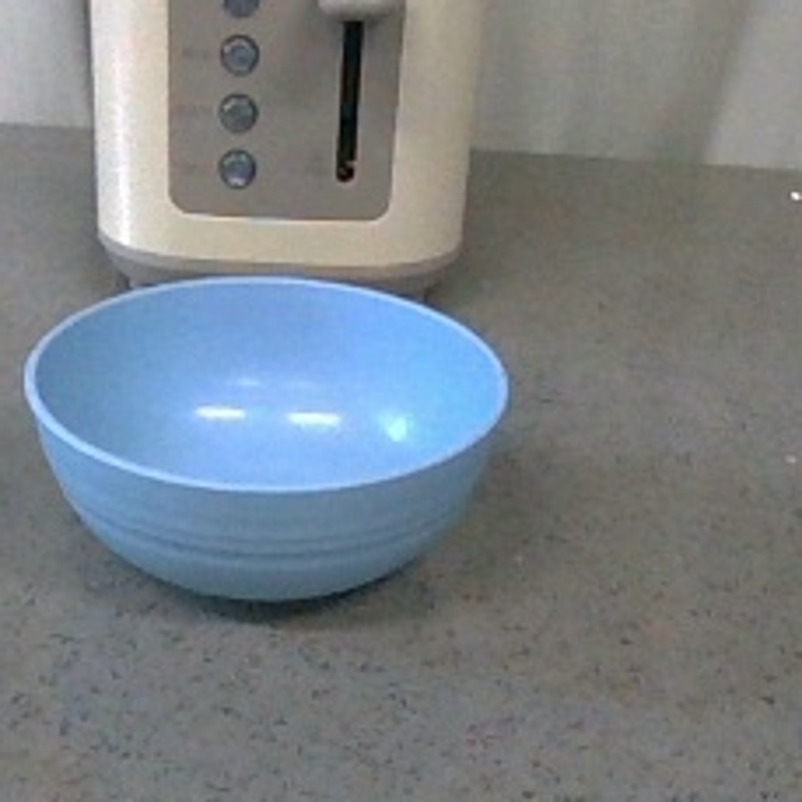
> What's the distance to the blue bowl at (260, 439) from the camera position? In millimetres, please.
456 millimetres, roughly.
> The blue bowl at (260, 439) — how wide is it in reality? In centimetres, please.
roughly 11.5 centimetres
